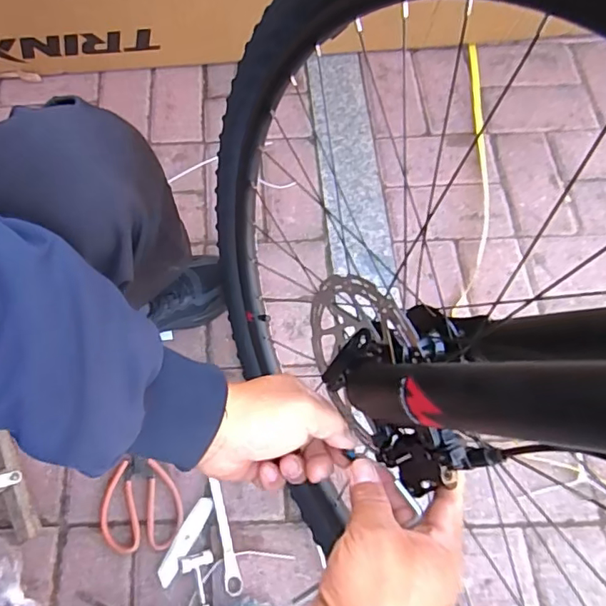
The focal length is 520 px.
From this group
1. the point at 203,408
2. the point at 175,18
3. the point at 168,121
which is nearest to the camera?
the point at 203,408

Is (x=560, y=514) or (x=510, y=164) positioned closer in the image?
(x=560, y=514)

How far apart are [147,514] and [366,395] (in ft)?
1.520

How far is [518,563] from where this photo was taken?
0.746 m

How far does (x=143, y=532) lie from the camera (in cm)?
72.3

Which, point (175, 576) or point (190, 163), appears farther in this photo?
point (190, 163)

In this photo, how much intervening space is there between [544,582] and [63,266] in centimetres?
71.8

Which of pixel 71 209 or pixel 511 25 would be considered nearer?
pixel 71 209

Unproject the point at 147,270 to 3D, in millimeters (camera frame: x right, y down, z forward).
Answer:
(-175, -37, 554)

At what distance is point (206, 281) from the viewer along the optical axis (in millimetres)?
757

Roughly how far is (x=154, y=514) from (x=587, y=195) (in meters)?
0.814

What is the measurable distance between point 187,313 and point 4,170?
447 millimetres

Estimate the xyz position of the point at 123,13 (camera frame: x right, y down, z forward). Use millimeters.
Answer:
(-300, -484, 767)

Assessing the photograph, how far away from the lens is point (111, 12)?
76.0cm

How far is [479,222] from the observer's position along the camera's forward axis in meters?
0.866

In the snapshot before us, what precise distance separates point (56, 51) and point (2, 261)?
2.433ft

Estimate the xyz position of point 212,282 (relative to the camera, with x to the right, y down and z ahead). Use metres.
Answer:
(-0.138, -0.033, 0.756)

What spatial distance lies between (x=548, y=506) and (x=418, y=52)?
0.744 meters

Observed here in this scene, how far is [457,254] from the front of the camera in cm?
85.7

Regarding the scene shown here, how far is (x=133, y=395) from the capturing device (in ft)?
1.023

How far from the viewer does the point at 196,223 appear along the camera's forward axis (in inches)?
33.04

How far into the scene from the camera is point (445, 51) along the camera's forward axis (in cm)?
94.7

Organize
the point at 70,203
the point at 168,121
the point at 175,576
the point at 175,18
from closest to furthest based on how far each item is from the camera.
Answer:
the point at 70,203 → the point at 175,576 → the point at 175,18 → the point at 168,121
